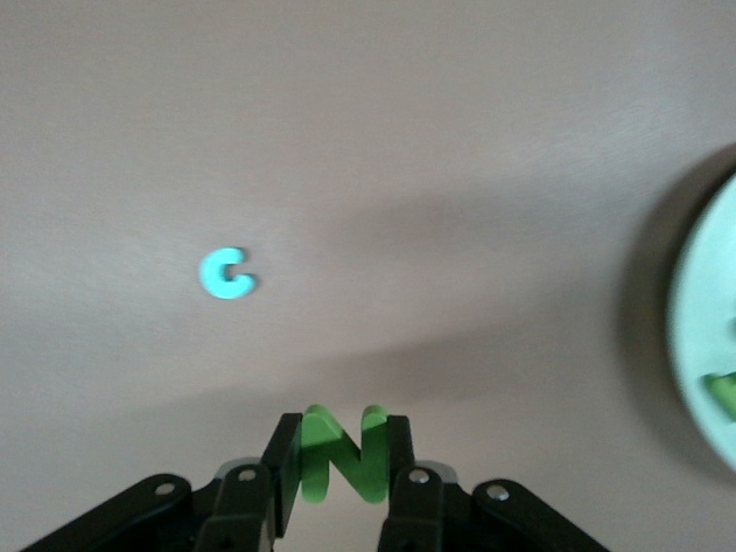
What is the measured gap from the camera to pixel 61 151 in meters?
0.223

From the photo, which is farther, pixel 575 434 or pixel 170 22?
pixel 575 434

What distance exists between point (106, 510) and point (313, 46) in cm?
20.9

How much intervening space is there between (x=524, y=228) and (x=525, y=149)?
0.130 feet

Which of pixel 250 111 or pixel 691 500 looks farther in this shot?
pixel 691 500

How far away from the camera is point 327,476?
149mm

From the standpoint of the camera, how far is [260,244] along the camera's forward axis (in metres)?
0.229

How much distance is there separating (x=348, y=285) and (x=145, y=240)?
0.342 feet

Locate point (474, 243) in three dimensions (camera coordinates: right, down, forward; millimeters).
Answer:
(55, -17, 233)

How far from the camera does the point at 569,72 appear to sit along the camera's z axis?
8.99 inches

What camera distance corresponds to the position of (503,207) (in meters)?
0.232

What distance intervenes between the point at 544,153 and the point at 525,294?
2.88 inches

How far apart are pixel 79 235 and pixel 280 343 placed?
11.4 cm

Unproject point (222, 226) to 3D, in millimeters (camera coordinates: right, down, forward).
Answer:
(-73, -25, 228)

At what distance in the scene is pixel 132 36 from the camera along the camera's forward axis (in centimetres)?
22.0

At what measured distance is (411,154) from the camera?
9.01 inches

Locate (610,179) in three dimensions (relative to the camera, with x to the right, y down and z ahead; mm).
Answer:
(126, -50, 233)

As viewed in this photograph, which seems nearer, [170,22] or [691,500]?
[170,22]

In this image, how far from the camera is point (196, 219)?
228mm

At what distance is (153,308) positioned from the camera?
23.0 cm

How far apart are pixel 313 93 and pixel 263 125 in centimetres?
2.9
